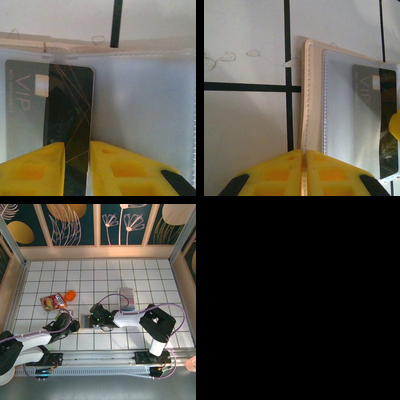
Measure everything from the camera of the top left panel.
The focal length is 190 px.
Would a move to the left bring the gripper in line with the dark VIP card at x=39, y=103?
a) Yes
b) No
a) Yes
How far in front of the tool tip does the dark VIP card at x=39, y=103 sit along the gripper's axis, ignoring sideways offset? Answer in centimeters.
1.7 centimeters
